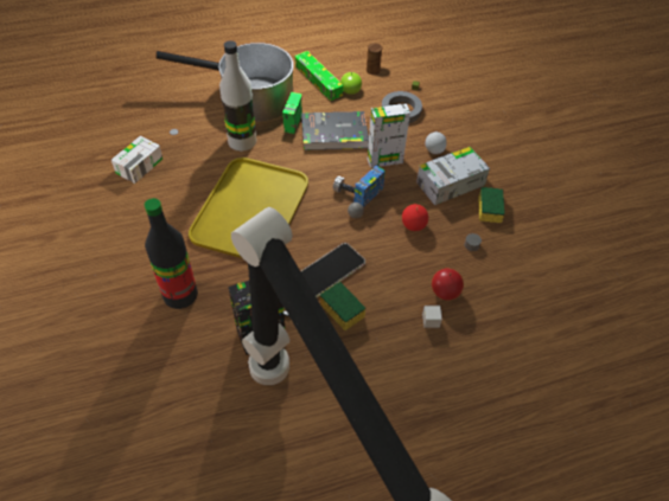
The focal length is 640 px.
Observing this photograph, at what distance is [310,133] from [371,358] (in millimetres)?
672

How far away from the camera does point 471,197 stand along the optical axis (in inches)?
63.78

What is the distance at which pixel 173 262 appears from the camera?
1.274 meters

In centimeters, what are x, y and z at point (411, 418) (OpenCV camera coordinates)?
(15.1, 33.2, 125.7)

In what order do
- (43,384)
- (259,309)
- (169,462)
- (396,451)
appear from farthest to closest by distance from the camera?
1. (43,384)
2. (169,462)
3. (259,309)
4. (396,451)

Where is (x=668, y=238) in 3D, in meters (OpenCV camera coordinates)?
(0.819, -0.029, 1.550)

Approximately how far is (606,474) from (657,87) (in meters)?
1.253

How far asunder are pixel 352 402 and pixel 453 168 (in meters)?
0.897

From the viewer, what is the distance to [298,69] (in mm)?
1919

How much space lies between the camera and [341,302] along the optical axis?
54.08 inches

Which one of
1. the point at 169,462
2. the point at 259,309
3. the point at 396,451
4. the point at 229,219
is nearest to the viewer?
the point at 396,451

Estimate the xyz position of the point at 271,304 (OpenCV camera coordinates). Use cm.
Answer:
(-10.6, 9.2, 107.7)

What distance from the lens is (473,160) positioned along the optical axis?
1.611 metres

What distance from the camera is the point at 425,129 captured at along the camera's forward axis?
177.1 centimetres

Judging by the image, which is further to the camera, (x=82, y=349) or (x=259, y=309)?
(x=82, y=349)

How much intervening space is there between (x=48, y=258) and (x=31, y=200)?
0.196m

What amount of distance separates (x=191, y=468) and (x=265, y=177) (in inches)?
29.52

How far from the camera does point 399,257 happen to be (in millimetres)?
1498

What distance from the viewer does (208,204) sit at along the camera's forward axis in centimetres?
158.3

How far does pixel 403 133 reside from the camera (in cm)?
160.2

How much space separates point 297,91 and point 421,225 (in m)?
0.616

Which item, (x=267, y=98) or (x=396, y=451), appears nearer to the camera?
(x=396, y=451)
